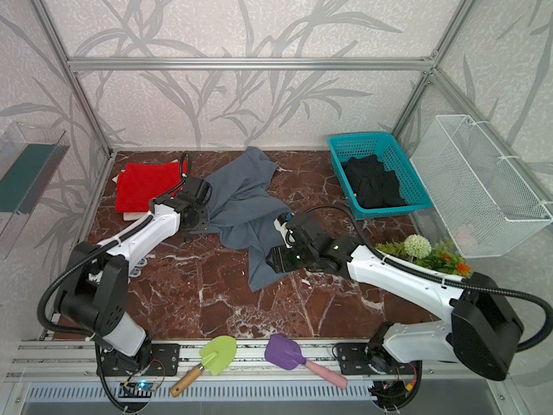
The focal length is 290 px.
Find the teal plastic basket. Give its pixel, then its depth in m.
(377, 178), 1.108 m
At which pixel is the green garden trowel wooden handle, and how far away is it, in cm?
(217, 354), 74.9 cm
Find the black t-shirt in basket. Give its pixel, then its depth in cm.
(362, 177), 107.4 cm
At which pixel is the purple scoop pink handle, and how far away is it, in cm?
(283, 351), 75.0 cm
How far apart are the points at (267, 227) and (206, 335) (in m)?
0.375
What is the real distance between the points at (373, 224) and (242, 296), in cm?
51.6
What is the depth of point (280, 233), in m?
0.777
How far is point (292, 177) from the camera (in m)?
1.159
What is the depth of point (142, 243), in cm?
53.1
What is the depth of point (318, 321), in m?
0.815
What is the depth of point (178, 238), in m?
0.981
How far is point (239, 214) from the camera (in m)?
1.010
